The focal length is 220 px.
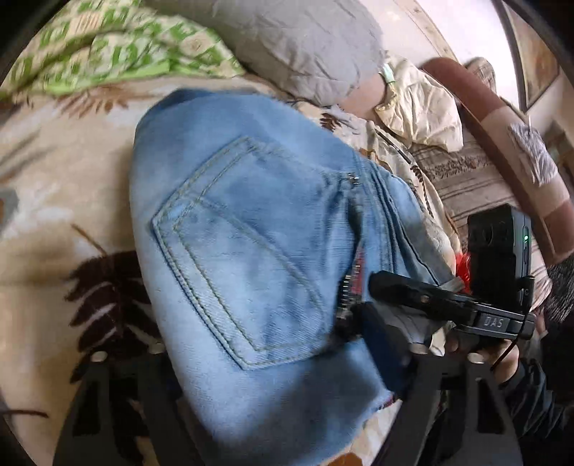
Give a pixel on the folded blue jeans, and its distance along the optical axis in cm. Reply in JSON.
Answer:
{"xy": [244, 257], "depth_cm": 8.1}

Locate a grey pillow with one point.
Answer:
[297,42]

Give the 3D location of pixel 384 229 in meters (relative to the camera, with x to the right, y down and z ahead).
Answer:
(0.072, -0.013, 0.151)

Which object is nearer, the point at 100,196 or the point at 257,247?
the point at 257,247

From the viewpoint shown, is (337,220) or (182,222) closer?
(182,222)

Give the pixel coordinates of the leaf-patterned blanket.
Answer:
(43, 222)

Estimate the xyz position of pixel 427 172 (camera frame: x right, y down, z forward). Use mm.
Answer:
(455, -240, 576)

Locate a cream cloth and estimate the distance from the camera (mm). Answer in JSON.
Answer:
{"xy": [420, 104], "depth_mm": 515}

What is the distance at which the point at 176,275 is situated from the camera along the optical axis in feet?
0.223

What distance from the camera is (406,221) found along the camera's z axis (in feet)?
0.559

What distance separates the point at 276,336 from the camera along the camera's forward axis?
7.9 centimetres

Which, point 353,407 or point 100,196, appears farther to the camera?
point 100,196

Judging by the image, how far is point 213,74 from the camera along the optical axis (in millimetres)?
256

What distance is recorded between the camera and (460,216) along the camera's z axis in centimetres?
48.7

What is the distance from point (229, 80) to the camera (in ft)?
0.901

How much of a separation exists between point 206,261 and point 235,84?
333mm

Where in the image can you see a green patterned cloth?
[107,47]

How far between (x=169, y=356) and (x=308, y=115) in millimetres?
383

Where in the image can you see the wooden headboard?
(502, 118)

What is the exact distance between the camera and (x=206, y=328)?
0.220 feet

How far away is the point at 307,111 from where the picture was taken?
0.330 m

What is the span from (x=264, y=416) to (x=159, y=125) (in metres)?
0.129
